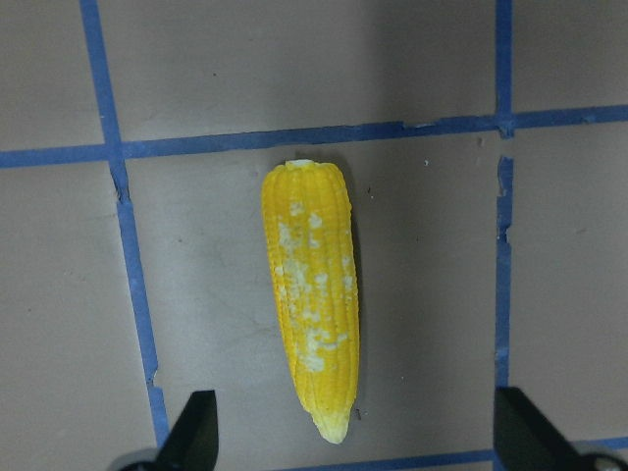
- what is distance between the point at 475,52 and the corn at pixel 309,295
- 16.8 centimeters
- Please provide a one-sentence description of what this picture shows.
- The picture shows a yellow ear of corn lying on a greyish tiled surface with blue lines, with dark gripper parts visible at the lower edge.
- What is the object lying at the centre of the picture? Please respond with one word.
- Corn
- which is nearer, the point at 267,288 or the point at 328,292
- The point at 328,292
- What depth would a depth sensor at the camera report for the point at 94,123?
- 26.1 centimeters
- Can you tell me which is farther away, the corn at pixel 309,295 or the point at 574,203?
- The point at 574,203
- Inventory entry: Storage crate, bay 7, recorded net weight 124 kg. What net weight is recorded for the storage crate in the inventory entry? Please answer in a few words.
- 124 kg
